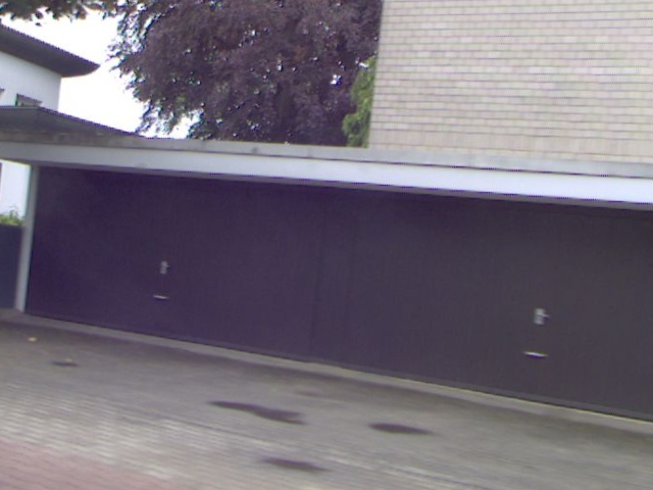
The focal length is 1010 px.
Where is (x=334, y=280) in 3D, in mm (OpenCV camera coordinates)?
(74, 436, 12764)

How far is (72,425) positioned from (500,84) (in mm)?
12460

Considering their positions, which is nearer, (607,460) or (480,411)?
(607,460)

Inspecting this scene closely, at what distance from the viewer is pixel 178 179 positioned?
13876 millimetres

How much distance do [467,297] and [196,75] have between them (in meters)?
29.3

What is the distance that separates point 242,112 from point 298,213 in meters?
21.1

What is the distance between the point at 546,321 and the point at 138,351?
15.8ft

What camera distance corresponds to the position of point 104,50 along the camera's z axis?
128 ft

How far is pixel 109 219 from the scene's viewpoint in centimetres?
1430

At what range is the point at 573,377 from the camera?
11.6 m

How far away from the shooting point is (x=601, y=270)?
11.5 metres

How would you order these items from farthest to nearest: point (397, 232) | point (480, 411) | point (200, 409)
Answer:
point (397, 232) > point (480, 411) > point (200, 409)

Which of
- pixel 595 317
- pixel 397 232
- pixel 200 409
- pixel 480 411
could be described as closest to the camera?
pixel 200 409

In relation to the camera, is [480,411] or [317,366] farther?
[317,366]

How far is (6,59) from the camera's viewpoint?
115 feet

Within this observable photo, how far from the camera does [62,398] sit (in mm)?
8057

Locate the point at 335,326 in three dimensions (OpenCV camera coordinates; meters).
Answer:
(0.08, 0.99, 12.77)

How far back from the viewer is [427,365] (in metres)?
12.3

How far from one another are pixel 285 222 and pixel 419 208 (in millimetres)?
1822

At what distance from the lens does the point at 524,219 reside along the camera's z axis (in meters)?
11.9

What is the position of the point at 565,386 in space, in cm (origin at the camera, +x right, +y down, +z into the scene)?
(264, 153, 1161)

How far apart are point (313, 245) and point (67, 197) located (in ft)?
13.5

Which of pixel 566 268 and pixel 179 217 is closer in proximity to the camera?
pixel 566 268
